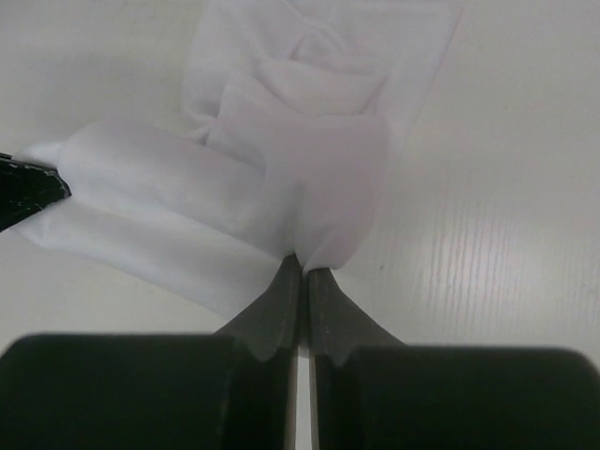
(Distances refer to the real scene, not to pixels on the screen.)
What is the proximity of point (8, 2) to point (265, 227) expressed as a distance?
392mm

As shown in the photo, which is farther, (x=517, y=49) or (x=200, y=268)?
(x=517, y=49)

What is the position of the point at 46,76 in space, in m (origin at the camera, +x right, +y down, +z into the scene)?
(-0.226, -0.132, 0.364)

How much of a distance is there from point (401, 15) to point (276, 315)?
0.277 metres

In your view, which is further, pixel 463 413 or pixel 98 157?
pixel 98 157

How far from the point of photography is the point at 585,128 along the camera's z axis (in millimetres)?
266

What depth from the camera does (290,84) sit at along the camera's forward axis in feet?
0.958

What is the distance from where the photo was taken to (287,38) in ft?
0.997

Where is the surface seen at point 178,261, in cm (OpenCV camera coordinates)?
(-5.3, 1.6, 17.8)

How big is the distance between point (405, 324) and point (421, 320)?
11 mm

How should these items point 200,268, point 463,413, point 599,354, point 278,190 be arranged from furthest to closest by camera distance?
point 599,354 → point 200,268 → point 278,190 → point 463,413

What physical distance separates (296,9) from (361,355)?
1.066ft

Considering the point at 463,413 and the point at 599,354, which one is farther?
the point at 599,354

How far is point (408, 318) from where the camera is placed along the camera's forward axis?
0.288 m

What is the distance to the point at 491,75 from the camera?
27.9 centimetres

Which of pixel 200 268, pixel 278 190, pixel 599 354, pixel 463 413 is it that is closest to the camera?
pixel 463 413

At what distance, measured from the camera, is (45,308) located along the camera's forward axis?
1.183 feet

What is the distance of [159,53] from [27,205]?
8.38 inches

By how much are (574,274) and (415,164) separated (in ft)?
0.418

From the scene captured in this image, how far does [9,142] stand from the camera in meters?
0.372

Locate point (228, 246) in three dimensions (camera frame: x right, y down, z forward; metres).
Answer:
(-0.029, 0.009, 0.170)

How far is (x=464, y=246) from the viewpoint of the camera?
281 millimetres

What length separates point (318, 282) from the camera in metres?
0.116
